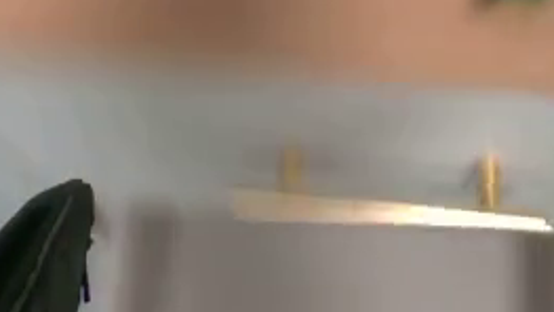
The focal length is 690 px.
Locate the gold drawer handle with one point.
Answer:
[388, 209]

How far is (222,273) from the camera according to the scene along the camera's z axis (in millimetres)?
592

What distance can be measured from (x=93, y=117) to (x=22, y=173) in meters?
0.103

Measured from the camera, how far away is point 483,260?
0.568m

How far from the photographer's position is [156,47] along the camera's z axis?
215 mm

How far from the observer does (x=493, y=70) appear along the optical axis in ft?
0.671

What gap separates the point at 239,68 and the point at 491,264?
417 millimetres

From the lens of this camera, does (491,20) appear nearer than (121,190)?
Yes

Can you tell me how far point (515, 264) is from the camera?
0.564 meters

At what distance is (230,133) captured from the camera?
0.297 meters

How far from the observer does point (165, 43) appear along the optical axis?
0.705 ft

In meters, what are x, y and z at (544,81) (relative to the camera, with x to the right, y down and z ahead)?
(0.079, -0.022, 0.205)

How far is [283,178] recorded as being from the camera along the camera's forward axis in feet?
1.122

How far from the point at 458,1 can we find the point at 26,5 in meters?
0.132

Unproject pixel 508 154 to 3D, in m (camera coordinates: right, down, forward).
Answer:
(0.101, 0.000, 0.299)

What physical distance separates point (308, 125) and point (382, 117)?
3.2 centimetres
